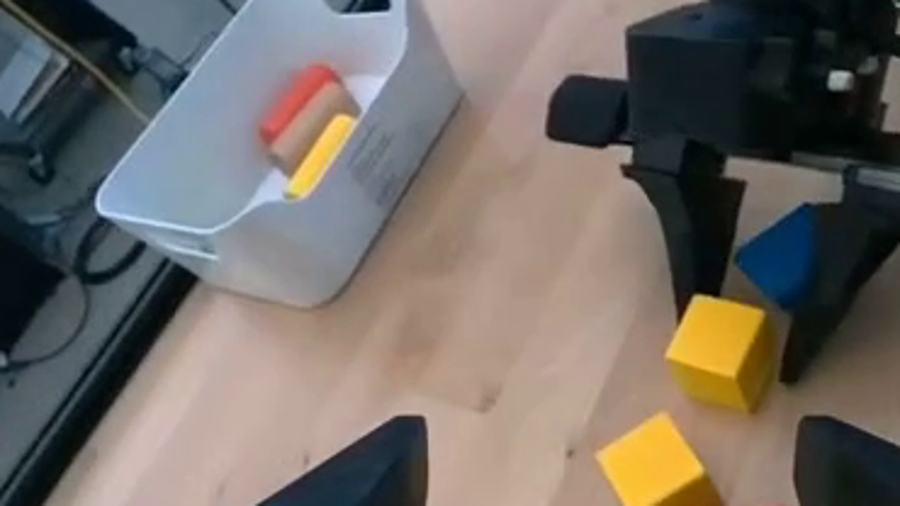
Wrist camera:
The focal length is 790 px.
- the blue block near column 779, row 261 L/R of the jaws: right
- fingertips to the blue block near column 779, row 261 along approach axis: 0.202 meters
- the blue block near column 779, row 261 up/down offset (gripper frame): down: 0.028 meters
